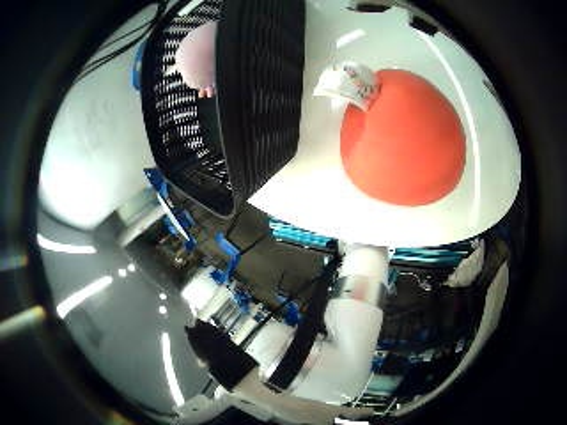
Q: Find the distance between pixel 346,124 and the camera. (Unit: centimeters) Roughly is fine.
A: 9 centimetres
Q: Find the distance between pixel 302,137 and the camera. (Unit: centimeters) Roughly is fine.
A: 18 centimetres
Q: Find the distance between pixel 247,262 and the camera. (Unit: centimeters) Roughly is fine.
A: 311 centimetres
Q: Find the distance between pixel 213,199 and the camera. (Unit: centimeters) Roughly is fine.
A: 17 centimetres
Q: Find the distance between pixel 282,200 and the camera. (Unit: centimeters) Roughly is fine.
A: 27 centimetres
